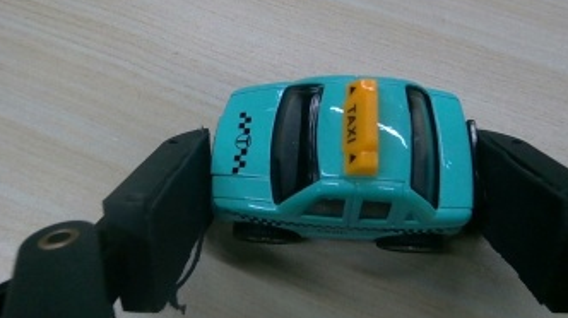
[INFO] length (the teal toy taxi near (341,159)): 2.1 in
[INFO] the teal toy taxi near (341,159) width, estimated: 1.3 in
